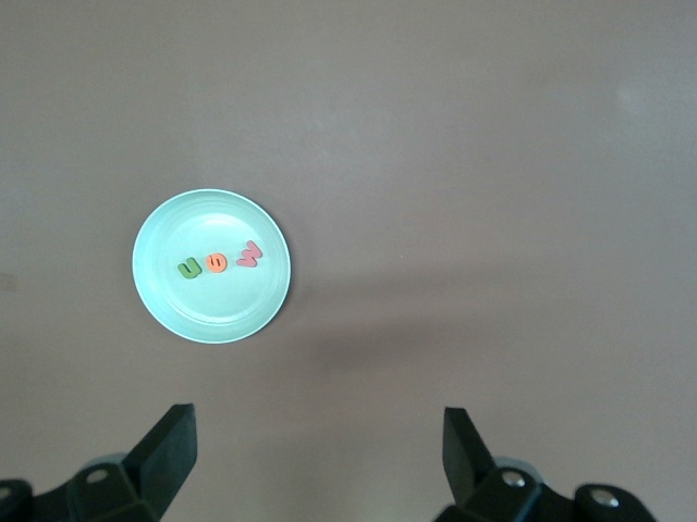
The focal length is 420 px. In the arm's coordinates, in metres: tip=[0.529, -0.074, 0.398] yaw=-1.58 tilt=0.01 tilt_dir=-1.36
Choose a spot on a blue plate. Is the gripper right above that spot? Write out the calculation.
Blue plate: at (211, 258)
Where the gripper would land: (336, 273)
Gap right in the picture ≈ -0.161 m
Gap up in the picture ≈ 0.024 m
Picture right, in the arm's axes = (cos(yaw), sin(yaw)) = (cos(-1.58), sin(-1.58)) = (-0.009, -1.000)
Picture up, in the arm's axes = (-sin(yaw), cos(yaw)) = (1.000, -0.009)
Move = gap right × picture right + gap up × picture up = -0.161 × (-0.009, -1.000) + 0.024 × (1.000, -0.009) = (0.025, 0.161) m
Target = tip + move = (0.529, -0.074) + (0.025, 0.161) = (0.554, 0.087) m
Length of the move = √(0.025² + 0.161²) = 0.163 m
Lined up (within 0.02 m)? 0.163 ≥ 0.02, so no
